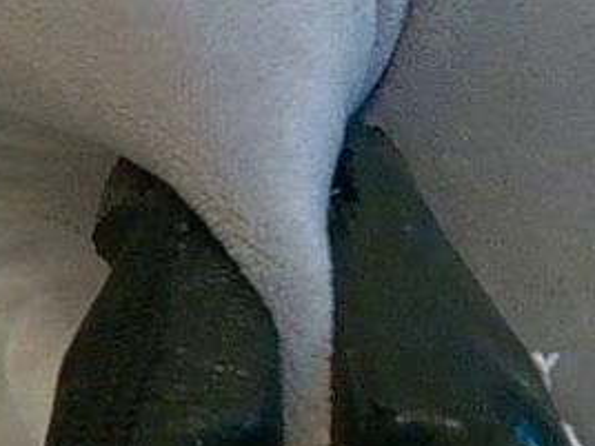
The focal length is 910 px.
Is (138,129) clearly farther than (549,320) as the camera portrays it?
No

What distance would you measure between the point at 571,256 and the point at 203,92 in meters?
0.047

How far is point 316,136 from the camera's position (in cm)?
7.1

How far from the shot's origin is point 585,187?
97mm

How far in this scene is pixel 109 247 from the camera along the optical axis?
7.3 cm

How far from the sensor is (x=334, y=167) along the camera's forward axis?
0.074 m

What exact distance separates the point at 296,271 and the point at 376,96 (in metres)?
0.036

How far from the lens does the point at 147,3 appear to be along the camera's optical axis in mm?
70

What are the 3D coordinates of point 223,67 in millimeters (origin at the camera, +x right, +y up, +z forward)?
(-6, 12, 69)

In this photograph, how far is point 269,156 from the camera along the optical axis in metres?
0.069

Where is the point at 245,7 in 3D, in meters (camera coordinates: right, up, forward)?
(-0.004, 0.017, 0.070)

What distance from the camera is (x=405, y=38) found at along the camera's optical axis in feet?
0.314

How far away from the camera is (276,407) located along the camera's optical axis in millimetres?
63

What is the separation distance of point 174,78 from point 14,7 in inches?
0.74

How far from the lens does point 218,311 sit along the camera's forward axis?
0.213ft

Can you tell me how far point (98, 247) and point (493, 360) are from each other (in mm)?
32

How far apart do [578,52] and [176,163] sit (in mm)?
48

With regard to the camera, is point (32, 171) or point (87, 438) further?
point (32, 171)

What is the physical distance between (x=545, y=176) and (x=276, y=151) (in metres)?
0.040

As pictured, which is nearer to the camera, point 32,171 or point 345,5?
point 345,5

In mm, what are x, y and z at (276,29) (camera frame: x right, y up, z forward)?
(-2, 15, 71)
